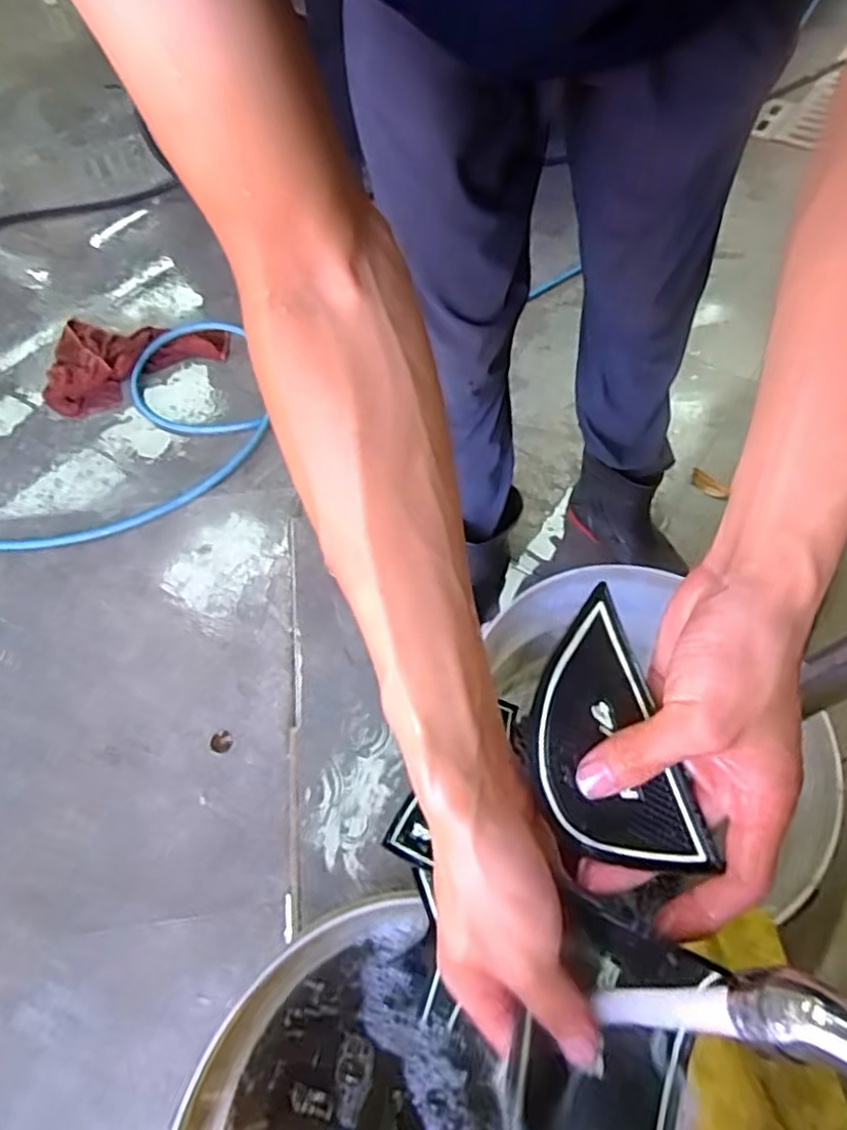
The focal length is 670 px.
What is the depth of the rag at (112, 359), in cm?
131.8
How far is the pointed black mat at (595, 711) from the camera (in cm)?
30.9
